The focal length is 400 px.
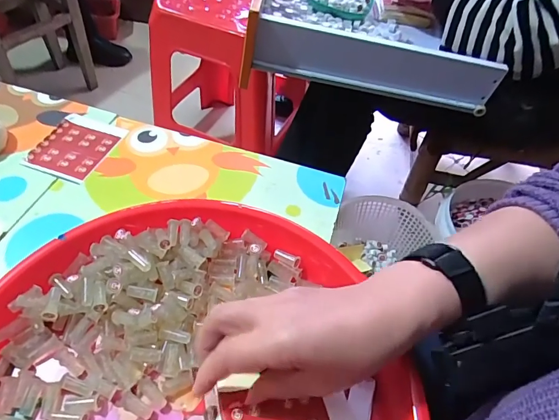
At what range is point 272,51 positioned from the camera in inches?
24.62

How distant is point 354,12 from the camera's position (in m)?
0.78

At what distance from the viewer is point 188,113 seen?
1.43 meters

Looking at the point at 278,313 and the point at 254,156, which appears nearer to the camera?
the point at 278,313

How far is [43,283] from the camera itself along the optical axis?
0.32 metres

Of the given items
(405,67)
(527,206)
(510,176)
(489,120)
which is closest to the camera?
(527,206)

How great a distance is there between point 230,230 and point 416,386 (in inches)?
7.75

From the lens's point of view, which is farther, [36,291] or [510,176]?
[510,176]

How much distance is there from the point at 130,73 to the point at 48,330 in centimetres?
145.0

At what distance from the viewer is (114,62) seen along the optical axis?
1.52 m

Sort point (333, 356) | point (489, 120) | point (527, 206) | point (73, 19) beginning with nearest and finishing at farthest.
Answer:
point (333, 356) → point (527, 206) → point (489, 120) → point (73, 19)

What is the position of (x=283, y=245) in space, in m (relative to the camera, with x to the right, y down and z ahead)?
(0.004, 0.032, 0.364)

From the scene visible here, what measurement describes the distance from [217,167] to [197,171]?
0.02 meters

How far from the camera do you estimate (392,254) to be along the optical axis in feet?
3.07

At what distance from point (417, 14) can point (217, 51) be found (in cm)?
40.7

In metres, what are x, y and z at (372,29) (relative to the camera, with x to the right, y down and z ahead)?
(0.177, -0.345, 0.766)

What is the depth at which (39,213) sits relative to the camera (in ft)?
1.30

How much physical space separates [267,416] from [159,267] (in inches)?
5.72

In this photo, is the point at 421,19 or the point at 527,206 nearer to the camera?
the point at 527,206

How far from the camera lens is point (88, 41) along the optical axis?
4.405ft

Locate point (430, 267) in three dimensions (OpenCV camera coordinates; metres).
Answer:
(0.101, 0.039, 0.272)

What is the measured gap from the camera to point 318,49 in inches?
24.39

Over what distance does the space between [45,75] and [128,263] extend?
1560 millimetres
